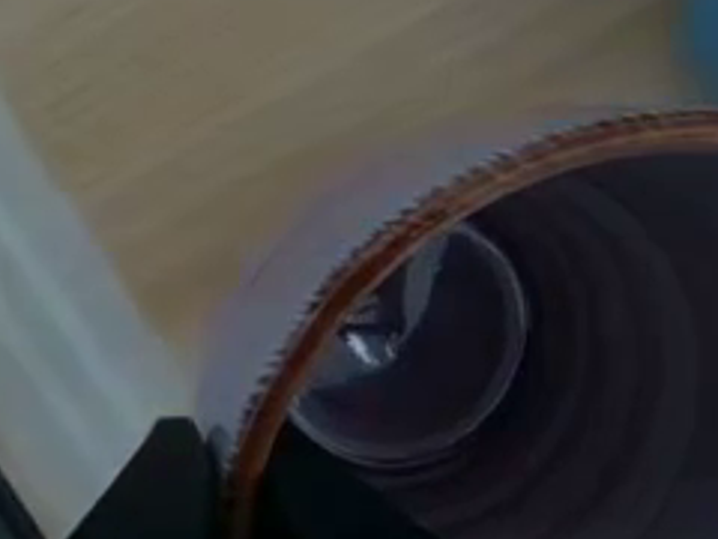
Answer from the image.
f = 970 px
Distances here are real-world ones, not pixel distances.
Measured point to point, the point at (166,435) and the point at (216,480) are 11mm apart.
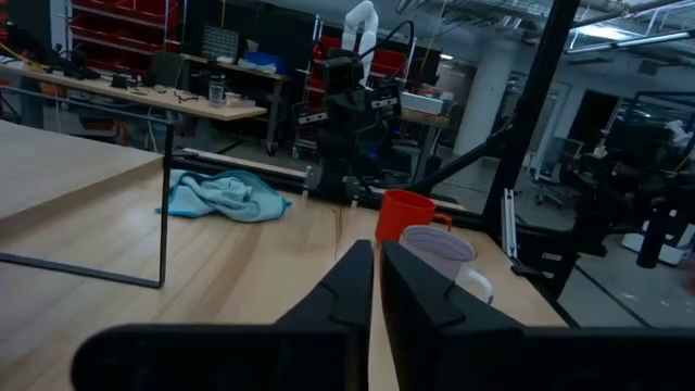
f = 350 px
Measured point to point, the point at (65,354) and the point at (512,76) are 5476mm apart.
